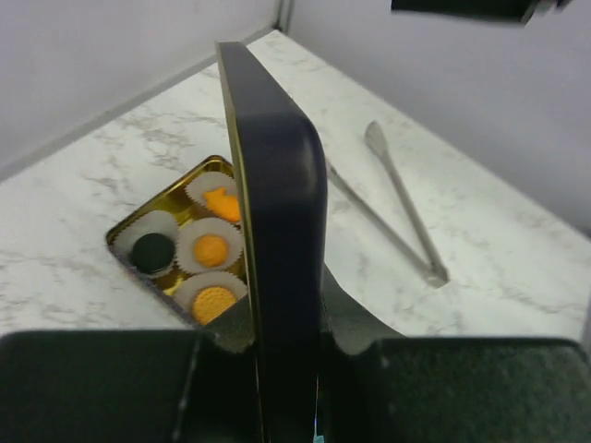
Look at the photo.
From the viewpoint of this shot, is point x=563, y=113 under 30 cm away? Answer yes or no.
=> No.
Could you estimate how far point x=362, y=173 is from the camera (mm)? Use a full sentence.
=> Point x=362, y=173 sits 559 mm from the camera.
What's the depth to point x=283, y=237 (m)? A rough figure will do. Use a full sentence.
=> The distance between the lens and point x=283, y=237 is 0.06 m.
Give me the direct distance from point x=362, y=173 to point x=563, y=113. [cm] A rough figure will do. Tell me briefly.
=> Straight-line distance, point x=362, y=173 to point x=563, y=113: 32 cm.
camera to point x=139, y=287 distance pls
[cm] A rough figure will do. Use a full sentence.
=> From the viewpoint of this photo, point x=139, y=287 is 40 cm away.
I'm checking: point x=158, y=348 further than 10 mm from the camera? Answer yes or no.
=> Yes.
